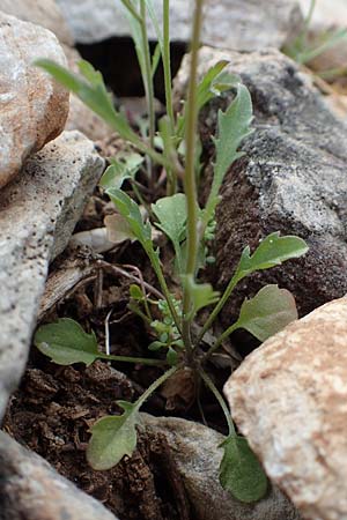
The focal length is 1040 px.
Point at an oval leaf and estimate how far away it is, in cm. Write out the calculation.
Location: (242, 470)
Endpoints: (229, 436), (253, 500)
Apparent size = sqrt((253 - 229)**2 + (500 - 436)**2) = 68 px
True size ~ 1.6 cm
Distance = focal length * true size / apparent size = 1040 * 1.6 / 68 = 24.5 cm
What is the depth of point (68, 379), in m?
0.256
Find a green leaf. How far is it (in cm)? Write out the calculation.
Location: (229, 142)
Endpoints: (205, 224), (245, 87)
Apparent size = sqrt((245 - 205)**2 + (224 - 87)**2) = 143 px
True size ~ 3.5 cm
Distance = focal length * true size / apparent size = 1040 * 3.5 / 143 = 25.5 cm
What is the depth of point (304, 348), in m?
0.225
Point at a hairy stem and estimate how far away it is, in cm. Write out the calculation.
Location: (219, 400)
Endpoints: (201, 369), (235, 435)
Apparent size = sqrt((235 - 201)**2 + (435 - 369)**2) = 74 px
True size ~ 1.8 cm
Distance = focal length * true size / apparent size = 1040 * 1.8 / 74 = 25.3 cm
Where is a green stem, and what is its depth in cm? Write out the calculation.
Location: (218, 307)
Endpoints: (197, 344), (237, 276)
Apparent size = sqrt((237 - 197)**2 + (344 - 276)**2) = 79 px
True size ~ 1.9 cm
Distance = focal length * true size / apparent size = 1040 * 1.9 / 79 = 25.0 cm
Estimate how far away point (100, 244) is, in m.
0.284
